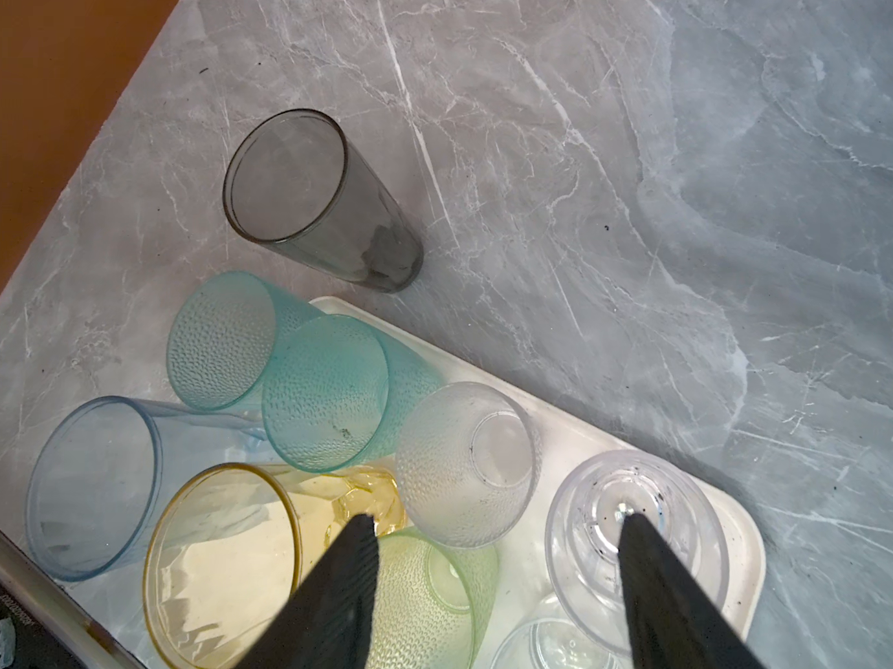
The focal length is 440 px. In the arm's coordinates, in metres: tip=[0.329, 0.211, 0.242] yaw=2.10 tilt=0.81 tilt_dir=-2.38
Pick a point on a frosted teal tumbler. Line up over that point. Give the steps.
Frosted teal tumbler: at (349, 382)
Going straight down, the gripper lands at: (564, 479)
Offset right in the image: about -0.110 m
Offset up in the image: about 0.046 m
Image right, in the arm's axes = (cos(yaw), sin(yaw)) = (cos(2.10), sin(2.10)) = (-0.505, 0.863)
Image up, in the arm's axes = (-sin(yaw), cos(yaw)) = (-0.863, -0.505)
Move = offset right * image right + offset up * image up = -0.110 * (-0.505, 0.863) + 0.046 * (-0.863, -0.505) = (0.016, -0.118) m
New position = tip + move = (0.329, 0.211) + (0.016, -0.118) = (0.345, 0.093) m
Length of the move = sqrt(0.016^2 + (-0.118)^2) = 0.119 m
Lined up to begin with (within 0.02 m)? 0.119 >= 0.02, so no
